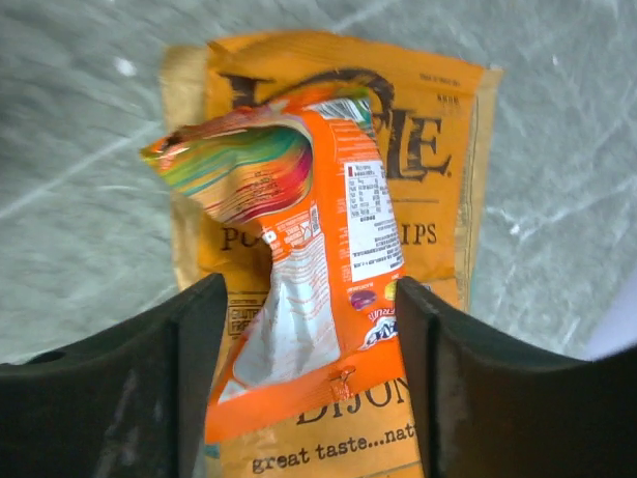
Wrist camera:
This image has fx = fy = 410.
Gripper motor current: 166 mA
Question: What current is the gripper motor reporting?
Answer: The gripper motor is reporting a current of 166 mA.

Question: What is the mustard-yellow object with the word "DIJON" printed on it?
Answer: A bag of chips

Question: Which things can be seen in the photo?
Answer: Two snack packets, black gripper fingers, a grey surface

Question: Of the two, pixel column 590, row 138 and the flat orange-yellow chip bag at pixel column 433, row 123, which one is farther back?
Answer: pixel column 590, row 138

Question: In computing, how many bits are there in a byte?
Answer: Eight

Question: distance from camera to pixel column 312, row 48?
Answer: about 8.6 inches

Question: Which one is less deep in the scene, pixel column 430, row 418 or pixel column 349, row 402?
Answer: pixel column 430, row 418

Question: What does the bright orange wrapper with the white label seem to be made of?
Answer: Thin, shiny plastic

Question: How far are pixel column 599, row 280 and the flat orange-yellow chip bag at pixel column 433, row 123 from each other?
Answer: about 11.4 inches

